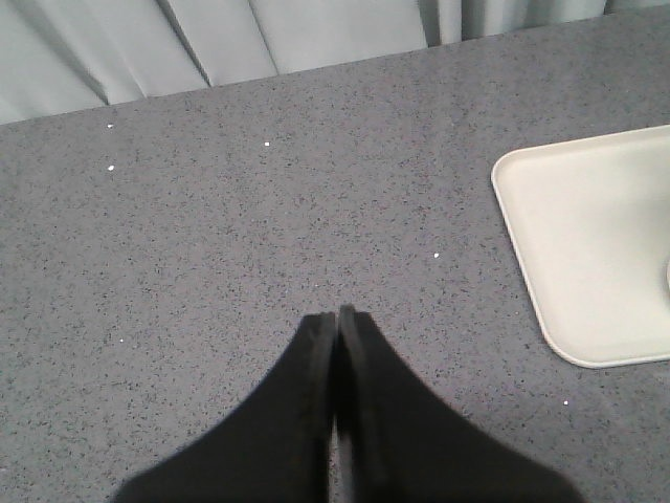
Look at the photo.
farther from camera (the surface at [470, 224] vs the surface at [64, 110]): surface at [64, 110]
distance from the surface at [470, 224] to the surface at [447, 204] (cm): 3.1
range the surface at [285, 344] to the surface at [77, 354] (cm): 19.4
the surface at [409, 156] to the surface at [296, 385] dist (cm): 47.5
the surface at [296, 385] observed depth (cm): 8.4
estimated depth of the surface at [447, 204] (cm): 49.6
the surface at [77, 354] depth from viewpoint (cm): 47.0
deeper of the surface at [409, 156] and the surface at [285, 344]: surface at [409, 156]
